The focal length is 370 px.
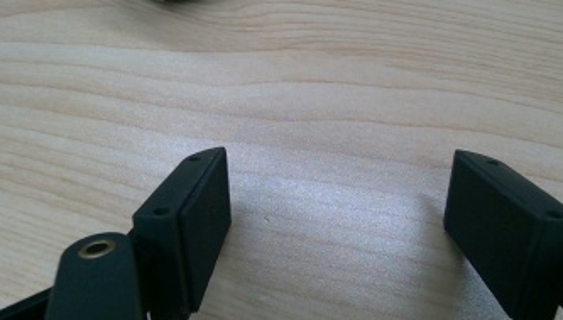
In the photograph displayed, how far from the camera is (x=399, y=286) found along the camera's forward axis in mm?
98

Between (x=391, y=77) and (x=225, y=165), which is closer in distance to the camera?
(x=225, y=165)

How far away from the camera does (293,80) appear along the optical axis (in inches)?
5.24

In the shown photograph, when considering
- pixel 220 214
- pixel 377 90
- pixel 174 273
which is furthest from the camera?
pixel 377 90

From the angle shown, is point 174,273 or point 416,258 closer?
point 174,273

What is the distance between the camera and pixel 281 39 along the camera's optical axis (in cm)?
14.3

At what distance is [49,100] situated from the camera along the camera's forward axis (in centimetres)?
13.3

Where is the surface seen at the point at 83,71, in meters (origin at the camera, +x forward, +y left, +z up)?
(0.139, 0.072, 0.032)

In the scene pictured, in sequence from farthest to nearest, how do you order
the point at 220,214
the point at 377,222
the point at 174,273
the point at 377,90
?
the point at 377,90
the point at 377,222
the point at 220,214
the point at 174,273

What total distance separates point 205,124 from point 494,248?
0.302 feet

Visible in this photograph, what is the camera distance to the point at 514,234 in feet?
0.214

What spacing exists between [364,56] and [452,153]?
0.049 m

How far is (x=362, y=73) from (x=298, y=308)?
0.084 metres

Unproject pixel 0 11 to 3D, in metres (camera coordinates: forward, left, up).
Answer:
(0.157, 0.113, 0.060)

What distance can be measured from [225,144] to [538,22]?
136 millimetres

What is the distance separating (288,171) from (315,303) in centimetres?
4.0

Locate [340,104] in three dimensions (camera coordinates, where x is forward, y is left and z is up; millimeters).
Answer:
(127, -21, 19)

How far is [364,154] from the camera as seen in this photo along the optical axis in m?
0.117

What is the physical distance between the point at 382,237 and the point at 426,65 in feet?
0.230

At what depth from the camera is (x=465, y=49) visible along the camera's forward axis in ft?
0.451

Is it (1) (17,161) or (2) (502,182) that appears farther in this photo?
(1) (17,161)

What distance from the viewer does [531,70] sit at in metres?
0.131

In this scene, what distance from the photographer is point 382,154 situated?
117mm
